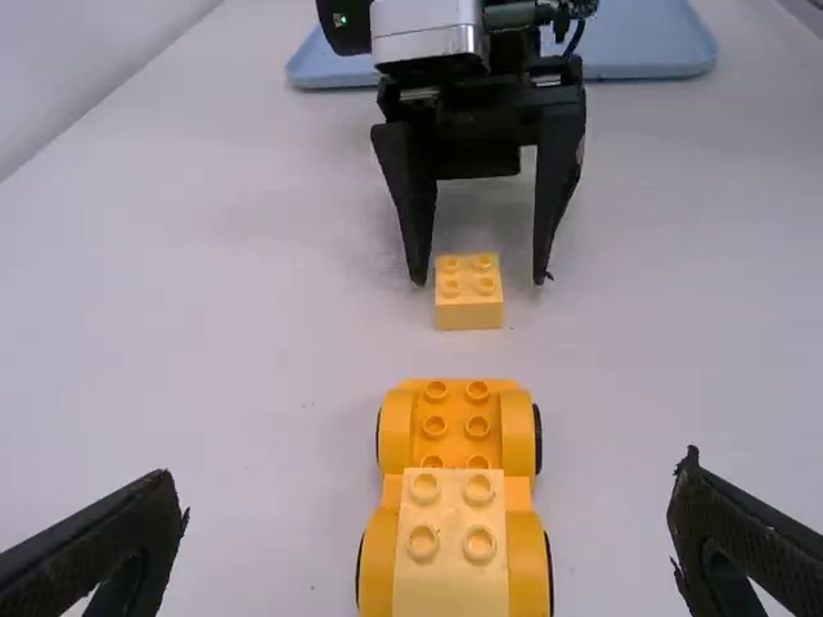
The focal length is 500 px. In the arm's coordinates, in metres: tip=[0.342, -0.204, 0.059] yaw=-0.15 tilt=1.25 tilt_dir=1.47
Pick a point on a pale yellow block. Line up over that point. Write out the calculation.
Pale yellow block: pixel (449, 540)
Where the gripper would land: (457, 593)
Error right in the picture ~ -0.001 m
Error up in the picture ~ 0.014 m
Picture right, in the arm's axes = (cos(yaw), sin(yaw)) = (cos(-0.15), sin(-0.15)) = (0.989, -0.149)
Picture up, in the arm's axes = (-sin(yaw), cos(yaw)) = (0.149, 0.989)
Move = error right * picture right + error up * picture up = -0.001 * (0.989, -0.149) + 0.014 * (0.149, 0.989) = (0.001, 0.014) m
Goal = tip + move = (0.342, -0.204) + (0.001, 0.014) = (0.343, -0.190) m
Distance to move = sqrt(0.001**2 + 0.014**2) = 0.014 m
Lined up before the move (within 0.02 m)? 0.014 < 0.02, so yes
